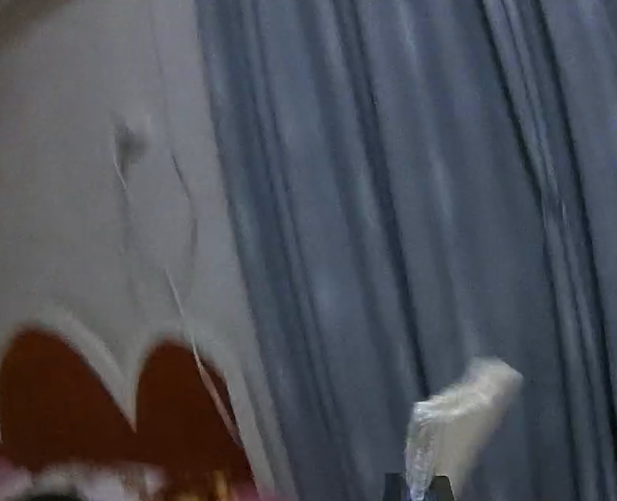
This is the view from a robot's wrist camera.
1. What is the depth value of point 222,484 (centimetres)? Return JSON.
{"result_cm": 139.5}
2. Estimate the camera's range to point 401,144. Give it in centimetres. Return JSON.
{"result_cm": 121.2}
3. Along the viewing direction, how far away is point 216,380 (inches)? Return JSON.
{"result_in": 57.9}
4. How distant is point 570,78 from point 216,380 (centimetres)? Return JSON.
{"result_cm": 109.1}
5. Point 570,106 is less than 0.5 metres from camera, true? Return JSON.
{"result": false}
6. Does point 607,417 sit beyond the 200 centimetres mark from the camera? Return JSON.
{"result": false}
